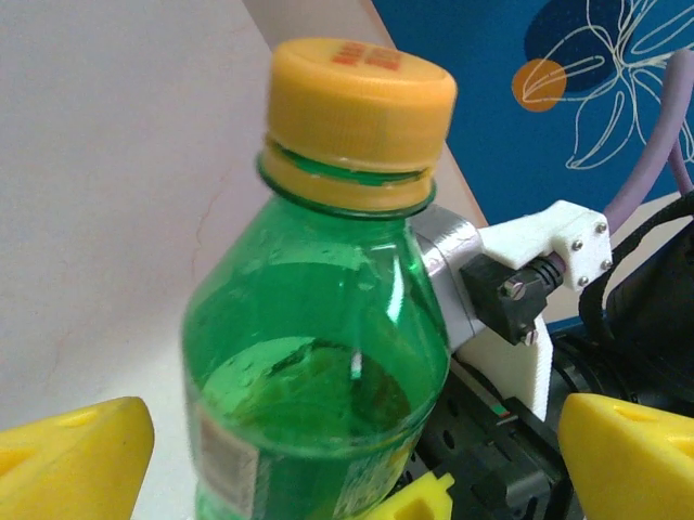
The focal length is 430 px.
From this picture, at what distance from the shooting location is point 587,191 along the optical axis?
1.760 feet

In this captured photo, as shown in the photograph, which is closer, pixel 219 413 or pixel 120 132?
pixel 219 413

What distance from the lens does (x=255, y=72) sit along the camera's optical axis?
1.715ft

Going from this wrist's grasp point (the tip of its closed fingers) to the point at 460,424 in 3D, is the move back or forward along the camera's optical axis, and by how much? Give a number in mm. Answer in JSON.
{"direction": "forward", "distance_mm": 49}

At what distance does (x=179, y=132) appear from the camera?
40.2 cm

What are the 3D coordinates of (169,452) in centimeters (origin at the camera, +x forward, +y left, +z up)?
(29.7, 12.5, -13.6)

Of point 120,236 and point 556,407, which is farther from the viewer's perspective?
point 120,236

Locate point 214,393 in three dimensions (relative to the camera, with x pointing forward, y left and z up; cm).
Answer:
(8.2, 2.6, -2.6)

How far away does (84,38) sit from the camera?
35.7 cm

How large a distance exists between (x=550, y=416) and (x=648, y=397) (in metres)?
0.042

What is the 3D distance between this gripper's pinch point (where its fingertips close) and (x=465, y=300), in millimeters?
51

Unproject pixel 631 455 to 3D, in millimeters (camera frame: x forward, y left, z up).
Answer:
(70, -47, -33)

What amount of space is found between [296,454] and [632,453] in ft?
0.191

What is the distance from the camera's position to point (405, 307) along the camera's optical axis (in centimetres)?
8.7

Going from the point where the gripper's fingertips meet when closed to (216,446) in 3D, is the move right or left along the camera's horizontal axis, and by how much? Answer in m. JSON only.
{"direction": "left", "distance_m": 0.028}

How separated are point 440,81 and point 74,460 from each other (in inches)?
3.39

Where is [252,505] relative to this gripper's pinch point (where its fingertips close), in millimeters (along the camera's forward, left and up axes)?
(0, 23, -20)

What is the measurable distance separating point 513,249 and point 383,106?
0.233 ft

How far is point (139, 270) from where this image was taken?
327 millimetres

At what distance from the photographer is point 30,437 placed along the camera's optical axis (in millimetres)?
73

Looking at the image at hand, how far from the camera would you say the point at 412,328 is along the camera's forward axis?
0.089 m

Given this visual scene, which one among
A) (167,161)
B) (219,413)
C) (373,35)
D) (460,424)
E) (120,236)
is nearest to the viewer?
(219,413)

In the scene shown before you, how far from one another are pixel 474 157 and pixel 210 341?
558 millimetres

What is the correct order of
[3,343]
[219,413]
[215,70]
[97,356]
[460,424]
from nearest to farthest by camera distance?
[219,413], [460,424], [3,343], [97,356], [215,70]

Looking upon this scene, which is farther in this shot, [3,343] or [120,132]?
[120,132]

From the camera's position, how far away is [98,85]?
0.352 metres

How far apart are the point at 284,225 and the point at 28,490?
5.5cm
